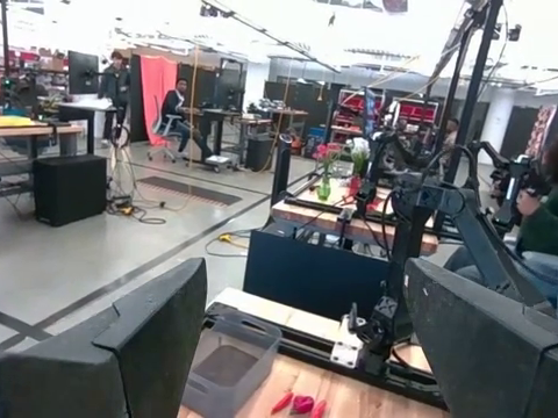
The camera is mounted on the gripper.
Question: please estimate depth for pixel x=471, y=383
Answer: 7.6 centimetres

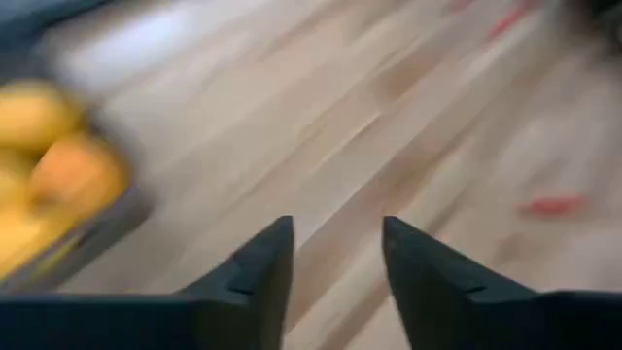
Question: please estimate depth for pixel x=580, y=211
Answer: 36.7 centimetres

